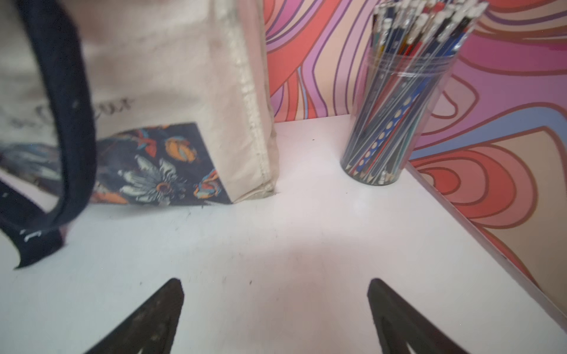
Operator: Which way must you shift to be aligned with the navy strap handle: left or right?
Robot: Left.
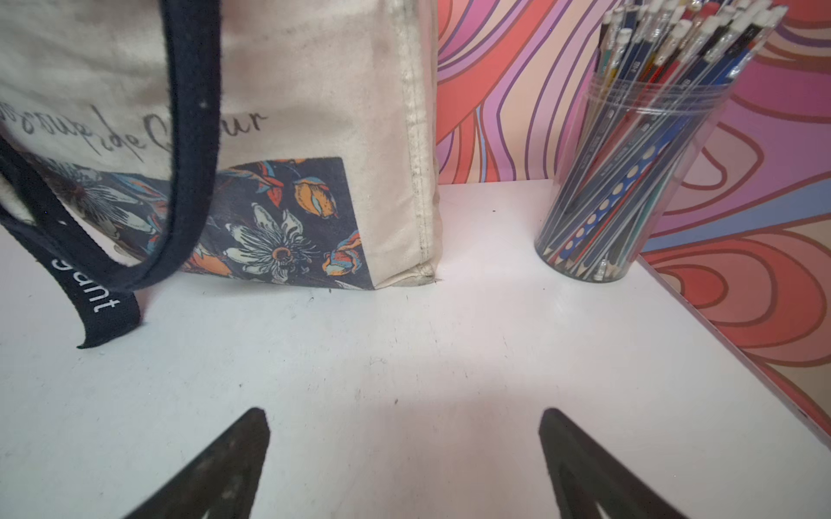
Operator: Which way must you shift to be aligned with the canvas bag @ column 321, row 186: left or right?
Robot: Left.
